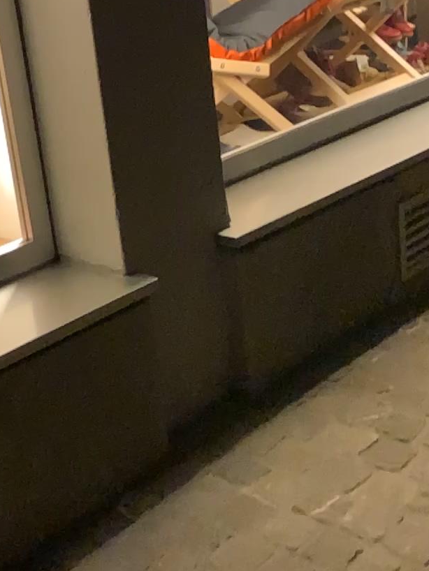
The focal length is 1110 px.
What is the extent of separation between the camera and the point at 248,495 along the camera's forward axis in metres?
2.36

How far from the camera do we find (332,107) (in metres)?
3.41

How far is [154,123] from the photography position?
7.87ft

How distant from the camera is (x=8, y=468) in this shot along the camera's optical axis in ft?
7.08

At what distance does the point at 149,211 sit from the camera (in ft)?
8.01

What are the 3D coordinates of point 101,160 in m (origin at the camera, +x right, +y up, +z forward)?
(-0.24, 0.27, 2.33)

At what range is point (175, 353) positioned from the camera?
8.35 ft

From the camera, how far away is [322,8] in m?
3.47

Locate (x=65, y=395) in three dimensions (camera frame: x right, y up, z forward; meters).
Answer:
(-0.30, -0.22, 2.26)

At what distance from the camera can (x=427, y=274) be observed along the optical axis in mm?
3230

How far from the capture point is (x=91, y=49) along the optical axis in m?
2.23

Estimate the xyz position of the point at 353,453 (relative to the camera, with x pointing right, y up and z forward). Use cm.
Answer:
(30, -37, 247)
